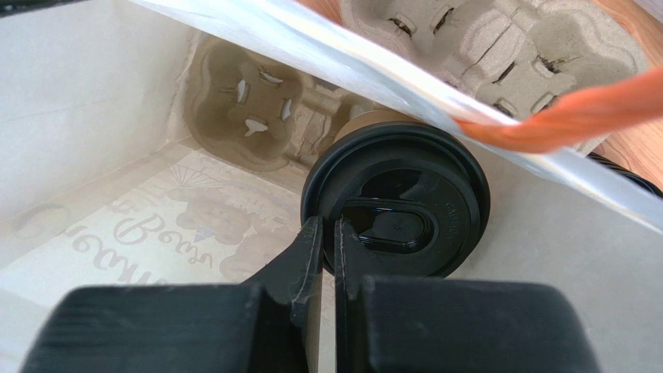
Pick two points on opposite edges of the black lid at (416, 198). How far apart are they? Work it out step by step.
Real span ≈ 8.4 cm
Opposite edges: (302, 194), (489, 202)
Apparent span = √((489 − 302)² + (202 − 194)²) = 187 px
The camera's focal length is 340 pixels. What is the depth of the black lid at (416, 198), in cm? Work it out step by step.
Depth = focal length × real span / apparent span = 340 × 8.4 / 187 = 15.3 cm
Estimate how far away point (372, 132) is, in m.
0.144
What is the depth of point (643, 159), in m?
0.297
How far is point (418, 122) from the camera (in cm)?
14.4
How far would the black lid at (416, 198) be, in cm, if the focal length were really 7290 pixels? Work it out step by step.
Depth = focal length × real span / apparent span = 7290 × 8.4 / 187 = 327.5 cm
